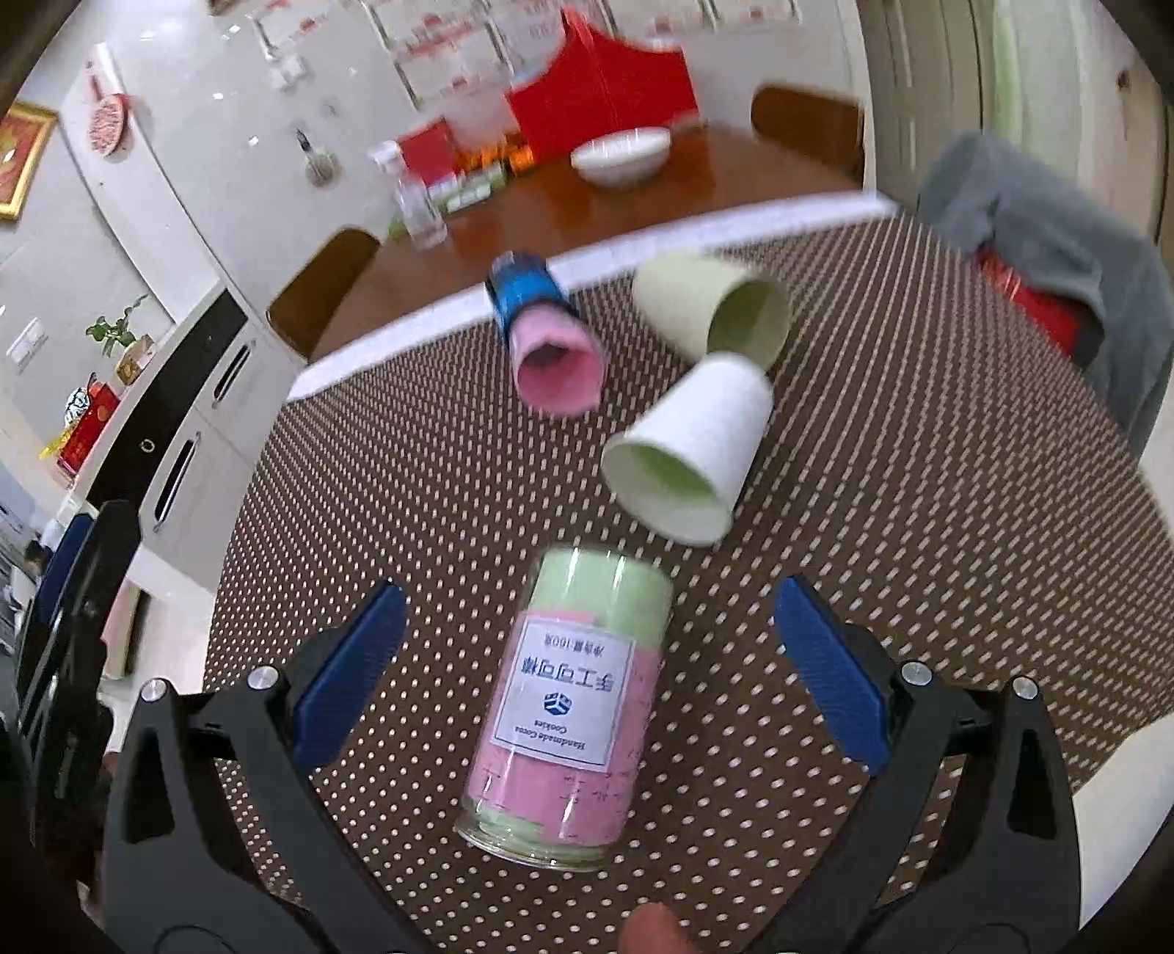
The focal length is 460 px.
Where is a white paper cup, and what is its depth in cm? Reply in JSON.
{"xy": [682, 439], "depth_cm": 19.8}
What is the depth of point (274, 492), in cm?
39.7
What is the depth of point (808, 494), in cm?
23.4
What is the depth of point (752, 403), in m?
0.228
